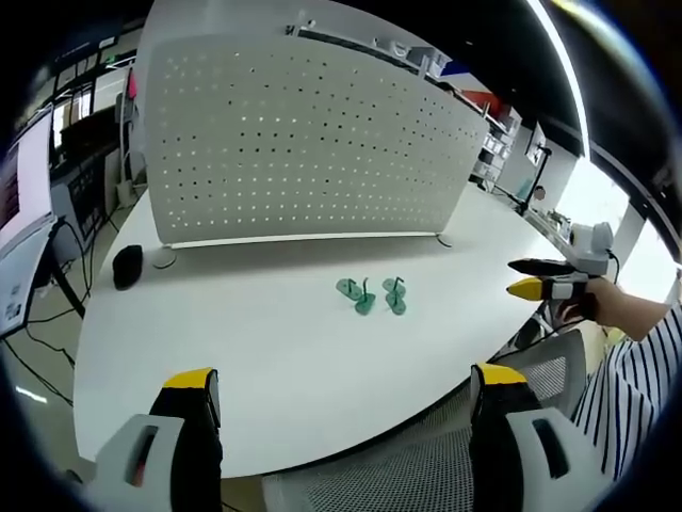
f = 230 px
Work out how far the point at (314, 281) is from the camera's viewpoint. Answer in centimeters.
37.8 centimeters

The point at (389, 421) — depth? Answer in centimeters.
22.3 centimeters

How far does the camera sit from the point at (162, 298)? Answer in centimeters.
26.6 centimeters

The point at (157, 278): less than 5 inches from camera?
no

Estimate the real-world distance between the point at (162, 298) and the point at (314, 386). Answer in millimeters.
266 millimeters

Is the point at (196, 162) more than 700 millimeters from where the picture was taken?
no

